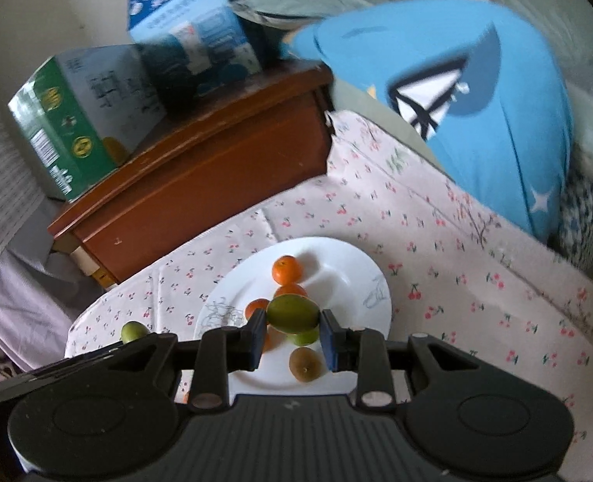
the depth at the spot at pixel (515, 337) (mm)?
174 millimeters
At what distance from the camera does the spot at pixel (378, 190) appear (mm)?
338 millimeters
Is distance camera to the spot at pixel (244, 275) smaller than 170 millimeters?
no
